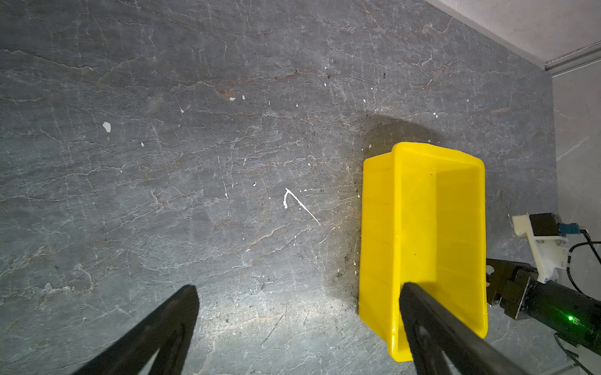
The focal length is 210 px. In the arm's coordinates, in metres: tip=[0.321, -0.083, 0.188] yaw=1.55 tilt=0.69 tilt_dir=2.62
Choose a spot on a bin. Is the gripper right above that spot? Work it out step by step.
Bin: at (455, 227)
Spot straight below the gripper: (247, 242)
Offset right in the picture ≈ 0.325 m
Offset up in the picture ≈ 0.010 m
Picture right, in the arm's axes = (cos(yaw), sin(yaw)) = (cos(1.55), sin(1.55)) = (0.021, 1.000)
Picture up, in the arm's axes = (-sin(yaw), cos(yaw)) = (-1.000, 0.021)
Move = offset right * picture right + offset up * picture up = 0.325 * (0.021, 1.000) + 0.010 * (-1.000, 0.021) = (-0.003, 0.325) m
Target = tip + move = (0.321, -0.083) + (-0.003, 0.325) = (0.318, 0.242) m
Distance to move = sqrt((-0.003)^2 + 0.325^2) = 0.325 m
Lined up (within 0.02 m)? 0.325 >= 0.02, so no
